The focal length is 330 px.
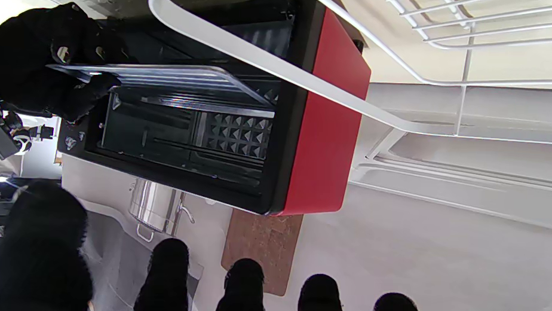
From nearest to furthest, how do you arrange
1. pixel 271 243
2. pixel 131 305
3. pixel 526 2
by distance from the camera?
pixel 526 2 → pixel 271 243 → pixel 131 305

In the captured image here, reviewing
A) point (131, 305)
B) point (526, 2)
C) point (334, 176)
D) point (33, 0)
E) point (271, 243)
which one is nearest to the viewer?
point (526, 2)

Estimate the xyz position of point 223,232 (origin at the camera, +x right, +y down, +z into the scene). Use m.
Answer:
(-0.106, 0.153, 0.638)

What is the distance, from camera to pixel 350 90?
32.6cm

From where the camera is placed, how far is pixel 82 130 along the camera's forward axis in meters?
0.367

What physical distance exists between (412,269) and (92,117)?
0.482 metres

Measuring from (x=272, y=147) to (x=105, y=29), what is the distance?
224mm

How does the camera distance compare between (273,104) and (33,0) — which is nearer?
(273,104)

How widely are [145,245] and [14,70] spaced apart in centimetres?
57.5

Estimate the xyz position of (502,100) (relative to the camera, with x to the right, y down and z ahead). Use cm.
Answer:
(30.0, -7.2, 47.0)

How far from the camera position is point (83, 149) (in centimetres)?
36.2

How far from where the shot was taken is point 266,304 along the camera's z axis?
0.580m

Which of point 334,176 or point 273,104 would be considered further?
point 334,176

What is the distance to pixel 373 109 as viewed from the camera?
281 mm

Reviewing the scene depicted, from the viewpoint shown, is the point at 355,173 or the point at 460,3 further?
the point at 355,173

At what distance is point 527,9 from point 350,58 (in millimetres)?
128

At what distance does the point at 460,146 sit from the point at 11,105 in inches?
21.51

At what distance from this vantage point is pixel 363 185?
53.2 cm

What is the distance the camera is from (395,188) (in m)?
0.510

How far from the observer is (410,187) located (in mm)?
502

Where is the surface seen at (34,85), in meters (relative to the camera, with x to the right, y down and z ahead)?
(-0.234, -0.068, 0.298)

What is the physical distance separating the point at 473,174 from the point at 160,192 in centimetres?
60.9

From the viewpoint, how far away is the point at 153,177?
30.0 cm
